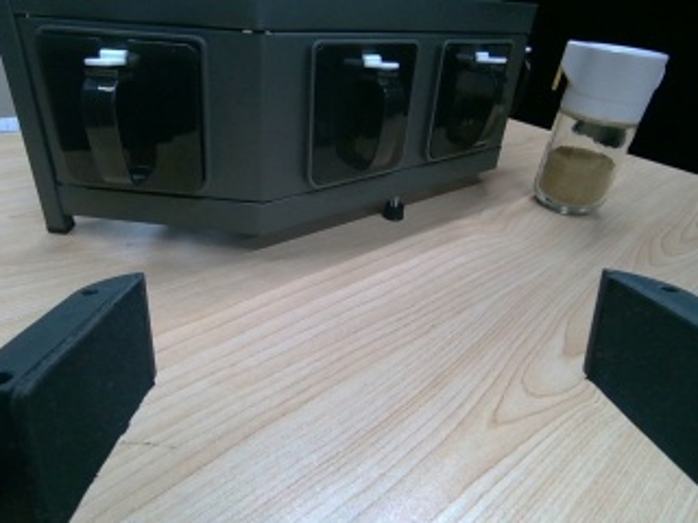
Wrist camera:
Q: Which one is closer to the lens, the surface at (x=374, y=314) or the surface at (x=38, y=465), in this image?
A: surface at (x=38, y=465)
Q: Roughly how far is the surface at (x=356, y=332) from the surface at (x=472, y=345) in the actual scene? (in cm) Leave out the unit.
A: 5.7
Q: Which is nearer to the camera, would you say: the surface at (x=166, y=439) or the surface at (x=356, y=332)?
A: surface at (x=166, y=439)
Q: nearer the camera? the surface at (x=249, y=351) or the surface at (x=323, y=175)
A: surface at (x=249, y=351)
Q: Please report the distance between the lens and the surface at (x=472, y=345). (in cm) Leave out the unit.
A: 23.5
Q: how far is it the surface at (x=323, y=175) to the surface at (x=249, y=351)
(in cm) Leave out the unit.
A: 12.0
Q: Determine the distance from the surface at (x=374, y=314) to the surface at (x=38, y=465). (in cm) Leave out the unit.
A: 19.6
